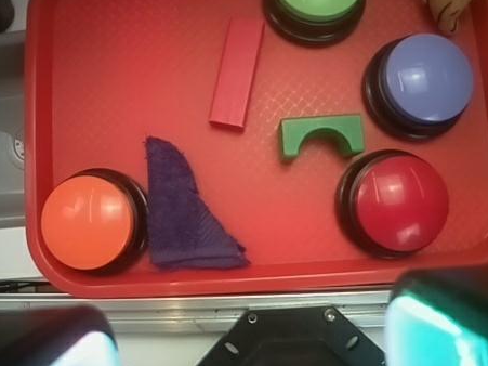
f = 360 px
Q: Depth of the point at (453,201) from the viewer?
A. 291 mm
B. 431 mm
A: A
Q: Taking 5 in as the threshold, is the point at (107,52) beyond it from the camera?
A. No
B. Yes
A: B
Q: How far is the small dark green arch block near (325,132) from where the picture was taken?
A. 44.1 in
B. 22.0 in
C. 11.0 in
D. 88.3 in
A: C
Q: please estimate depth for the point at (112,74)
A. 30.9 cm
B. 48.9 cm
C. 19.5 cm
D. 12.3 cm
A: A
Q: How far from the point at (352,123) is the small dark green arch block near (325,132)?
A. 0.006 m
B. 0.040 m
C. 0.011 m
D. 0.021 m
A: D
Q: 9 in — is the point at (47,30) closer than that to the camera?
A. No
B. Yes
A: A
